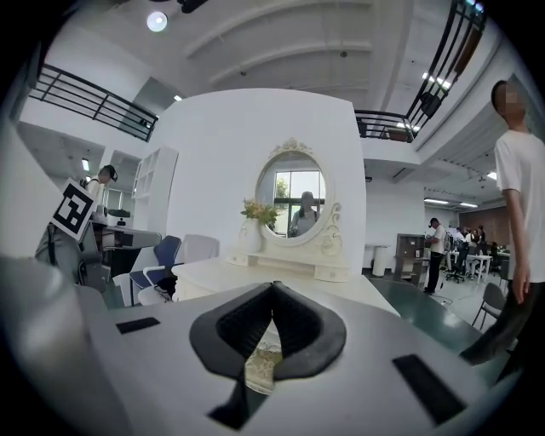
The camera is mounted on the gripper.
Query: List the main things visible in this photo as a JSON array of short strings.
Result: ["black gripper jaws", "mirror", "vanity table", "vase with flowers", "chairs", "white shelf", "desk", "black-and-white square marker", "railings", "people", "ceiling lights"]
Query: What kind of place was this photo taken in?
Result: It was taken indoors, in a large, high-ceilinged room with white walls that looks like an open workspace.
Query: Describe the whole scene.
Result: A gripper with black jaws points toward a cream-coloured vanity with an ornate mirror and a vase of flowers, set against a white wall. People stand or walk on both sides of the room, among desks and chairs. Dark railings run along an upper level beneath a white ceiling.
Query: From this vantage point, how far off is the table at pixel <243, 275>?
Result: About 59.5 centimeters
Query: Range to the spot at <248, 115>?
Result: About 97.8 centimeters
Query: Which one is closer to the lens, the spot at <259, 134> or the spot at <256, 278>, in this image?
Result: The spot at <256, 278>
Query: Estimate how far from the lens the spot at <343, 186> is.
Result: About 69.2 centimeters
